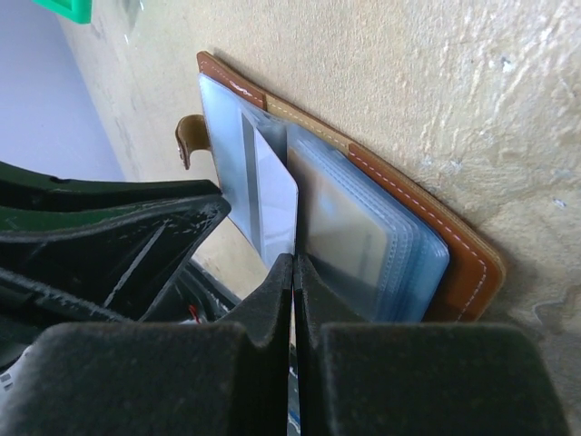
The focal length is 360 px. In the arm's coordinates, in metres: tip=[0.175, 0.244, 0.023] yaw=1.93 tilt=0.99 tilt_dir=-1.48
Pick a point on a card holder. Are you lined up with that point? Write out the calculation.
Card holder: at (475, 274)
Spot straight below the gripper: (321, 247)
Gap right in the picture ≈ 0.065 m
Gap up in the picture ≈ 0.043 m (measured in the arm's xy plane; from this camera angle, the point appears below the landing spot)
Picture right, in the arm's axes = (cos(yaw), sin(yaw)) = (cos(1.93), sin(1.93)) = (-0.352, 0.936)
Picture up, in the arm's axes = (-sin(yaw), cos(yaw)) = (-0.936, -0.352)
Move = gap right · picture right + gap up · picture up = 0.065 · (-0.352, 0.936) + 0.043 · (-0.936, -0.352) = (-0.063, 0.046) m
New position = tip + move = (0.175, 0.244) + (-0.063, 0.046) = (0.112, 0.290) m
Distance to move = √((-0.063)² + 0.046²) = 0.078 m
Lined up (within 0.02 m)? 0.078 ≥ 0.02, so no
